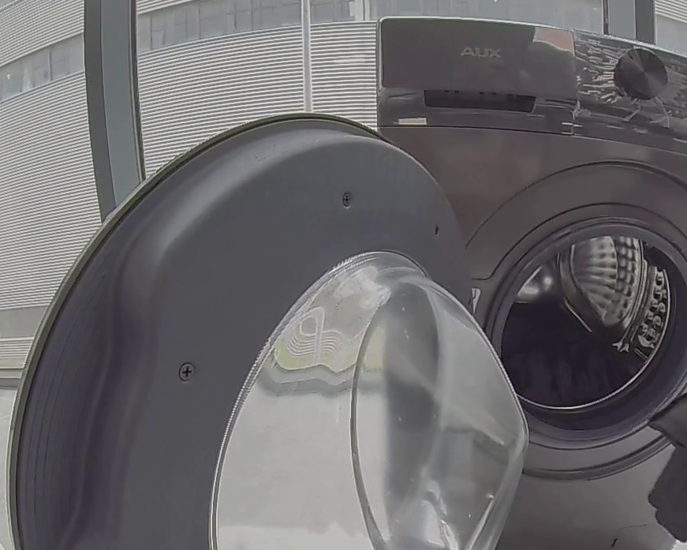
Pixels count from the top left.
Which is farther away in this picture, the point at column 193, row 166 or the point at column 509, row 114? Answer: The point at column 509, row 114
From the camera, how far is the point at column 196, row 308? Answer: About 159 mm
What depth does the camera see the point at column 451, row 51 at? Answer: About 415 mm
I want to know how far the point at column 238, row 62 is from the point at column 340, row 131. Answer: About 1131 mm
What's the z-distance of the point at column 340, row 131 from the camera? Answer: About 238 mm
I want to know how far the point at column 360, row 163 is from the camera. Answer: About 239 mm
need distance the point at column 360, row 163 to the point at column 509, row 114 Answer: About 274 mm
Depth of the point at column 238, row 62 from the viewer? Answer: About 1176 mm
